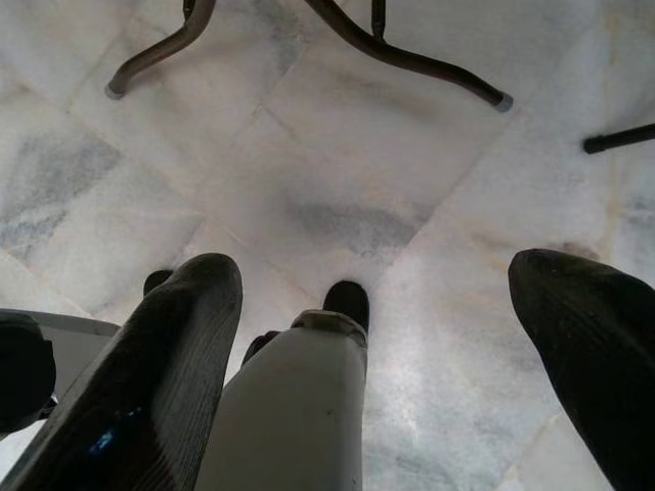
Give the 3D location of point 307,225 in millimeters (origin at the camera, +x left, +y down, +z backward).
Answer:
(31, -28, -637)

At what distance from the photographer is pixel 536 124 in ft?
2.024

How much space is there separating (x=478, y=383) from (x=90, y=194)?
0.676 meters

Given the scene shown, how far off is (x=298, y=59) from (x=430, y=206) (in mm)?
310

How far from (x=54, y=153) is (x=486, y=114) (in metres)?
0.697

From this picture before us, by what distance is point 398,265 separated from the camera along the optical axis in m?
0.624

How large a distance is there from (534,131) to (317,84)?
1.109 feet

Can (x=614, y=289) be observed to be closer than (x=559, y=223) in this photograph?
Yes

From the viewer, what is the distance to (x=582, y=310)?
73mm

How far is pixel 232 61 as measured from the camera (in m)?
0.658

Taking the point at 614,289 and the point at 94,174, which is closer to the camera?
the point at 614,289

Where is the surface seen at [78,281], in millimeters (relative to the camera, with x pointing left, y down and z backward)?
(403, 61, -663)

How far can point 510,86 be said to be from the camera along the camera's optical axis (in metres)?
0.622

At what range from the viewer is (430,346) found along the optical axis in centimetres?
61.6

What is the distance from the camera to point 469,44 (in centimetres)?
62.8

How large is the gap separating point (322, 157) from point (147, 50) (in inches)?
11.04

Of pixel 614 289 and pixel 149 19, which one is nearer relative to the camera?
pixel 614 289

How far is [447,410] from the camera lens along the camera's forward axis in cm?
61.1

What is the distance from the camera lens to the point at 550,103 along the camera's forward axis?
2.023 feet

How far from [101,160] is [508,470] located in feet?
2.593

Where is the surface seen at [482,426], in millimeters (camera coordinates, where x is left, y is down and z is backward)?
(-228, 269, -606)
